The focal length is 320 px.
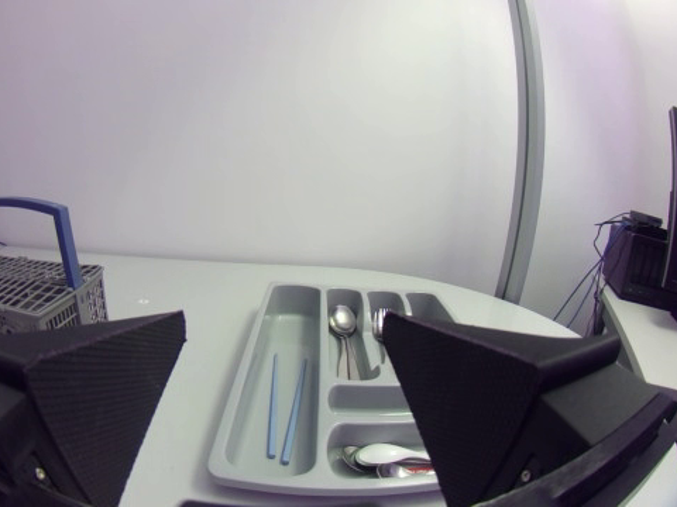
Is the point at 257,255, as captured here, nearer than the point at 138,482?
No

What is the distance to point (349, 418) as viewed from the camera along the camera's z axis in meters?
0.257

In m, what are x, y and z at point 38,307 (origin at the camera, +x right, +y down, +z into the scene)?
(-0.273, 0.057, 0.197)

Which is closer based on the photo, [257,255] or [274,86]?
[274,86]

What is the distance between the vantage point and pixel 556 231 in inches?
37.11

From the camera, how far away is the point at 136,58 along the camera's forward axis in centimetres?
58.8

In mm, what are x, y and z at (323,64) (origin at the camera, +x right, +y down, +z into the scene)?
(-22, -469, 698)

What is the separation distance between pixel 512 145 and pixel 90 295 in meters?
1.068

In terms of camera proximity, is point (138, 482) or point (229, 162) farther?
point (229, 162)

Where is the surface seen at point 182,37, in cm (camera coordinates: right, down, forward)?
(-37.2, -54.9, 60.2)

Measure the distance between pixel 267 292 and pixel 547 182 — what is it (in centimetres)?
96.0

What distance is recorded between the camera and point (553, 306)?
1034 mm

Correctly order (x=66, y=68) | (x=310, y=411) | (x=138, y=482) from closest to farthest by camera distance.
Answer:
(x=138, y=482) < (x=310, y=411) < (x=66, y=68)

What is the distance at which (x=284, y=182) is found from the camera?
76.2 cm

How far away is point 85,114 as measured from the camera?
1.956ft

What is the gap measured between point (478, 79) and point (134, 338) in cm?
100.2

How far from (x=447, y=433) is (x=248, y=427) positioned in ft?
0.863

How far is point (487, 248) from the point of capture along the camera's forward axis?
919mm

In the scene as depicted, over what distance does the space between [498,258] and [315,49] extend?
0.807 meters

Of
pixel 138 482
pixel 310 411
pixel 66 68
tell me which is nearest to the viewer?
pixel 138 482

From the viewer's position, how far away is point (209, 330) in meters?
0.448

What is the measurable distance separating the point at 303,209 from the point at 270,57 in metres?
0.398

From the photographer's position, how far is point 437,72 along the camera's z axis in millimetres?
753
